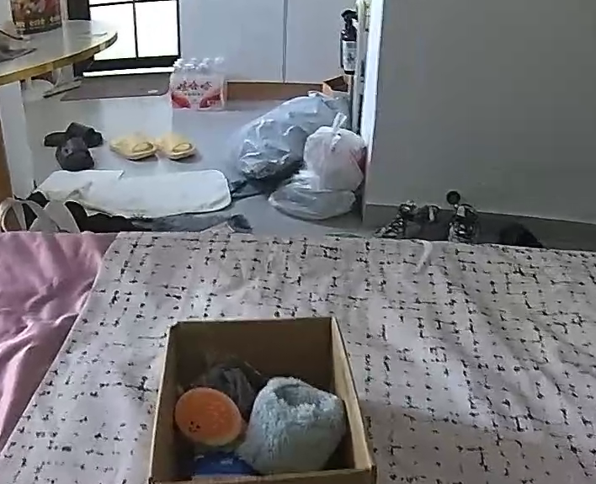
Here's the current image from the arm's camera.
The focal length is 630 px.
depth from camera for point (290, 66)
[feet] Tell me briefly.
Estimated at 9.4 ft.
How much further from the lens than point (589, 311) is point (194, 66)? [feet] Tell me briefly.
6.5 ft farther.
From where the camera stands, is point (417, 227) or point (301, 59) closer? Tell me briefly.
Point (417, 227), by the look of it.
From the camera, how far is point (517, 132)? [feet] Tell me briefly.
Somewhere near 5.7 ft.
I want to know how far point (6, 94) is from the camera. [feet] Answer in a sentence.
That's 5.9 ft.
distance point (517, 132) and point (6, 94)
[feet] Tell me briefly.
5.1 ft or so.
